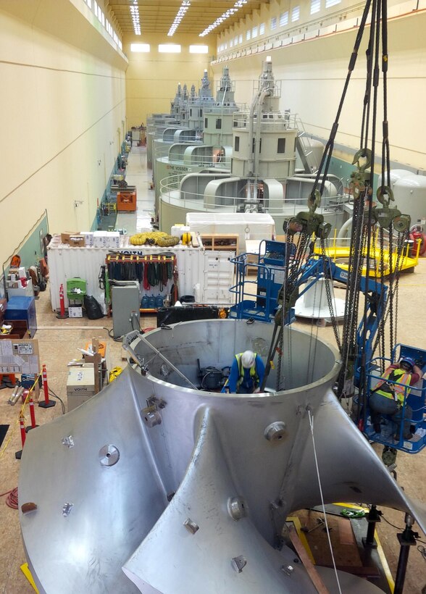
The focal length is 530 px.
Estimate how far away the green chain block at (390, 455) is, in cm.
690.2
